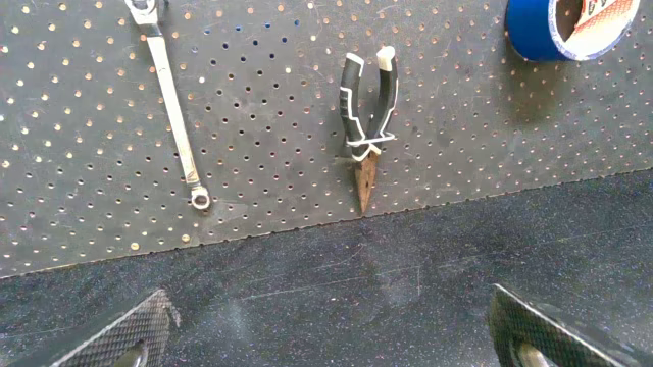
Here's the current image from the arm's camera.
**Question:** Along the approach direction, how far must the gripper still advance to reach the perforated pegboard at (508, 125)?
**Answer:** 29.7 centimeters

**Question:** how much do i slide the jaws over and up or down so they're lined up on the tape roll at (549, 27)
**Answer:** 17.8 centimeters to the right / 7.0 centimeters up

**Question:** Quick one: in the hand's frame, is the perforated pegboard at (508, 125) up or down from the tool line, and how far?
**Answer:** 3.0 centimeters down

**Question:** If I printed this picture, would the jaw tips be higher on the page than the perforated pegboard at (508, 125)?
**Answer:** no

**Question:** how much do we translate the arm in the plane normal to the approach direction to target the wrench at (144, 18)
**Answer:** 14.6 centimeters to the left / 7.6 centimeters up

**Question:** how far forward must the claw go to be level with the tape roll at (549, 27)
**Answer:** 24.9 centimeters

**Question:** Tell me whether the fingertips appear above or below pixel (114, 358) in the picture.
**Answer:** above

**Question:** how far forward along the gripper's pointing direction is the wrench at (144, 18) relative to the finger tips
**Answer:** 19.9 centimeters

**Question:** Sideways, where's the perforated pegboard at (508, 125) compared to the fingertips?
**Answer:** 19.0 centimeters to the right

